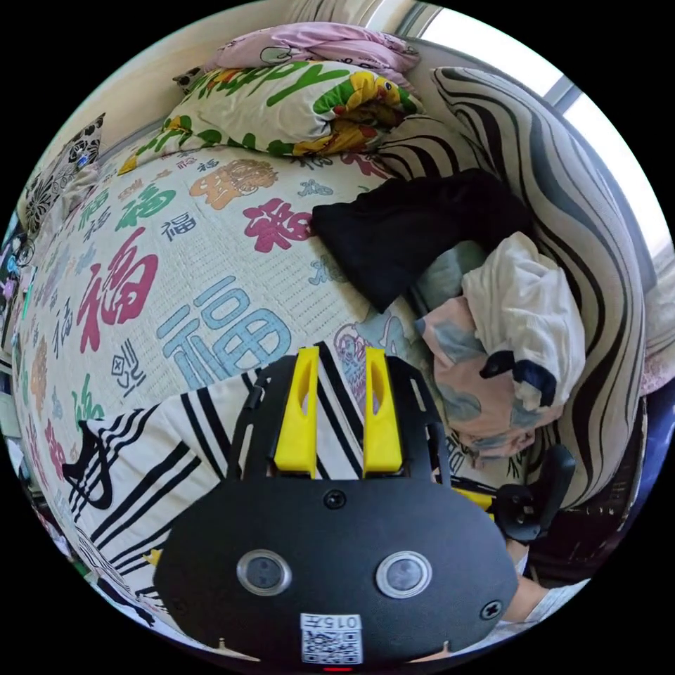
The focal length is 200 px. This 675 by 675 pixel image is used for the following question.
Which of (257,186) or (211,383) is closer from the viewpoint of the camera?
(211,383)

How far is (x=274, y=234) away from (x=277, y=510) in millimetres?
320

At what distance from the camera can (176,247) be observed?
220 millimetres

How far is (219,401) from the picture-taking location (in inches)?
7.45

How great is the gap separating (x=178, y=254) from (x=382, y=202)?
338 millimetres

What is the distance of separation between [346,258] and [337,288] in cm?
4.3

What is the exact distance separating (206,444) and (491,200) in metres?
0.491

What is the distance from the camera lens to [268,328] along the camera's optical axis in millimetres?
225

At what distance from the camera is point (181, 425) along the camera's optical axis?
169 millimetres

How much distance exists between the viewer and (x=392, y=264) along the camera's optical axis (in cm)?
23.9

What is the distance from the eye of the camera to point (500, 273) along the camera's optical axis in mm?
176

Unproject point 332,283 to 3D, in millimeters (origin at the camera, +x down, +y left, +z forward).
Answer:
(-83, 13, 263)

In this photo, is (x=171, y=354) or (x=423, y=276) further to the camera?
(x=423, y=276)

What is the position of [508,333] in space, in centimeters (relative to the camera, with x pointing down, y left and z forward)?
(-1.1, -17.6, 16.6)

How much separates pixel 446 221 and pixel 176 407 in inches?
17.05

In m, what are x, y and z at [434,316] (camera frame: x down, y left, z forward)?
(-0.037, -0.119, 0.241)

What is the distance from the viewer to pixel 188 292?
20.9 centimetres

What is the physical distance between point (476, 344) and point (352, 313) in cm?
16.5

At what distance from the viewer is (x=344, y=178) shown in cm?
34.9

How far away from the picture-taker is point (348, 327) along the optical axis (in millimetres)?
251
